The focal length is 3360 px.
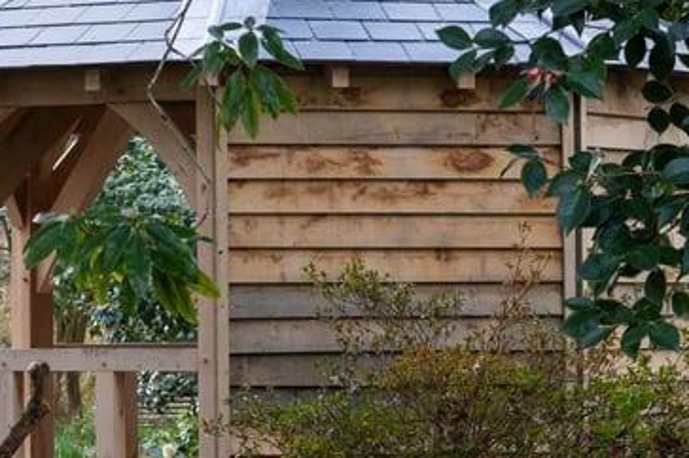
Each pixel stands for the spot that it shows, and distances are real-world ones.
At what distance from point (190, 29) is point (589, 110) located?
2219mm

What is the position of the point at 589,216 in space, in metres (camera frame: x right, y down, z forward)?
(0.48, -0.02, 6.65)

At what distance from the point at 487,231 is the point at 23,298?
606 centimetres

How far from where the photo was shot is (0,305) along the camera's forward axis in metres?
57.5

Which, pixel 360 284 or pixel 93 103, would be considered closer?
pixel 360 284

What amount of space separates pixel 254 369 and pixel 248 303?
338 mm

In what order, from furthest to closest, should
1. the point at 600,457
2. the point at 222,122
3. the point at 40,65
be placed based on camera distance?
1. the point at 40,65
2. the point at 600,457
3. the point at 222,122

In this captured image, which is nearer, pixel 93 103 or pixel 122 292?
pixel 122 292

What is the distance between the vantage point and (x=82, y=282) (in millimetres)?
6092

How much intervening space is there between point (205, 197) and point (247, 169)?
338 mm

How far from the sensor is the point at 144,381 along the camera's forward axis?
34.4 m

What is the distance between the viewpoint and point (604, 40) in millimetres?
6652

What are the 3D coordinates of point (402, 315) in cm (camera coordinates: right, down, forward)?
(22, 34, 1310)

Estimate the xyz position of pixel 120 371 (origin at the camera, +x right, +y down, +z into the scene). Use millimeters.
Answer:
(-1260, 803, 18849)

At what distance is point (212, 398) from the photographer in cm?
1704

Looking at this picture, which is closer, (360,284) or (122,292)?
(122,292)

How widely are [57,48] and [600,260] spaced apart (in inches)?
433

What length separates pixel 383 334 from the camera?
14.7 meters

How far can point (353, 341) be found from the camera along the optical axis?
16.0 m

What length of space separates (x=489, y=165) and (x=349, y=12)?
3.73ft

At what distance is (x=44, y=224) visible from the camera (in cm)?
628

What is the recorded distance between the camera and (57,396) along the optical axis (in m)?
32.6

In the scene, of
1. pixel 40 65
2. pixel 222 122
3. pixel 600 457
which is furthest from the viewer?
pixel 40 65
